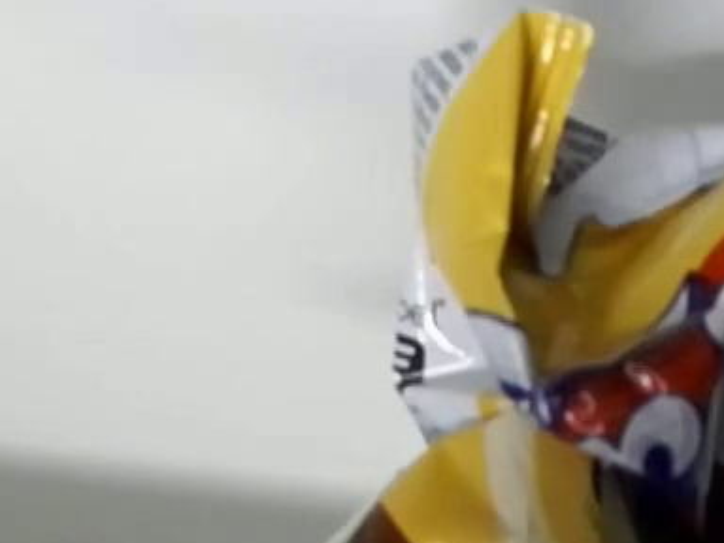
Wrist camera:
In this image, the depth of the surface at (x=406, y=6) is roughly 22.3 cm.
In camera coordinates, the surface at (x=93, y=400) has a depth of 36.9 cm.
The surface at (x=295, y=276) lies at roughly 29.5 cm from the camera.
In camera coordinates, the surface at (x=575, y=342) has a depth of 16.1 cm.
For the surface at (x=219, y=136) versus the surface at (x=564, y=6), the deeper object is the surface at (x=219, y=136).
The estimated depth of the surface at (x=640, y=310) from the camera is 15.7 cm.
